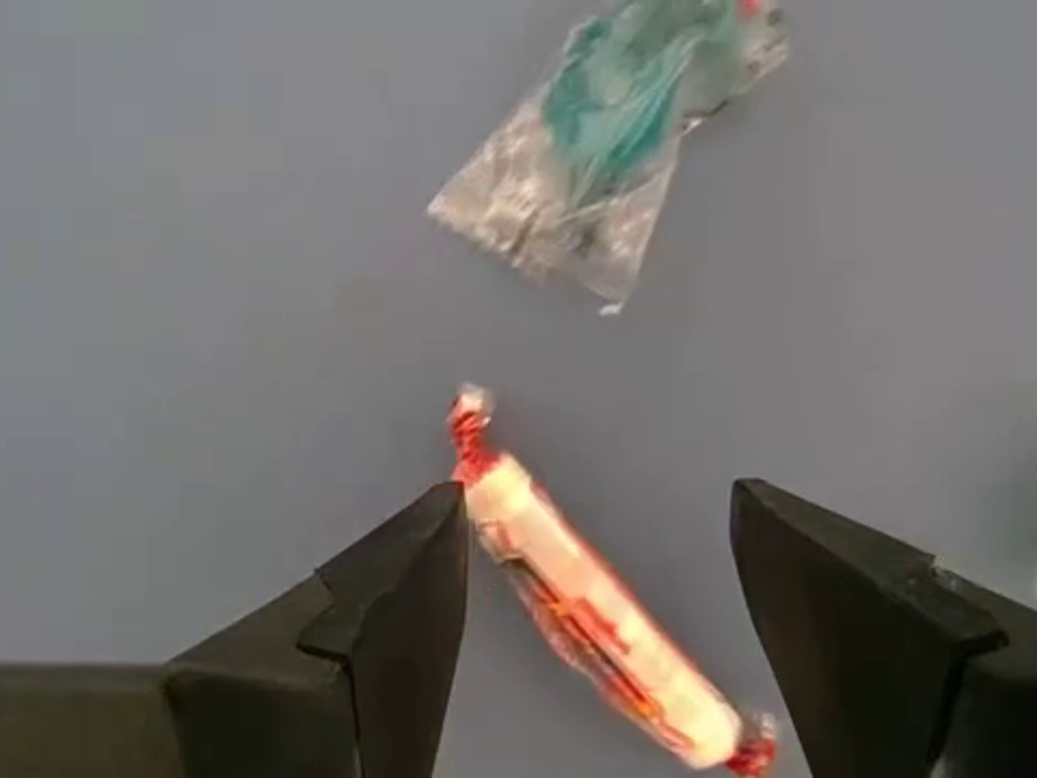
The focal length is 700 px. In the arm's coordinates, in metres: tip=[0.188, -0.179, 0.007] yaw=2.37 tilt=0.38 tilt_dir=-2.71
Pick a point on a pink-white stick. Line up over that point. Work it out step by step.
Pink-white stick: pixel (590, 616)
Spot straight below the gripper: (577, 504)
Error right in the image ≈ 0.001 m
Error up in the image ≈ -0.017 m
Image right, in the arm's axes = (cos(yaw), sin(yaw)) = (cos(2.37), sin(2.37)) = (-0.717, 0.697)
Image up, in the arm's axes = (-sin(yaw), cos(yaw)) = (-0.697, -0.717)
Move = error right · image right + error up · image up = 0.001 · (-0.717, 0.697) + (-0.017) · (-0.697, -0.717) = (0.011, 0.013) m
Target = tip + move = (0.188, -0.179) + (0.011, 0.013) = (0.199, -0.166) m
Length of the move = √(0.011² + 0.013²) = 0.017 m
Lined up already (within 0.02 m)? 0.017 < 0.02, so yes
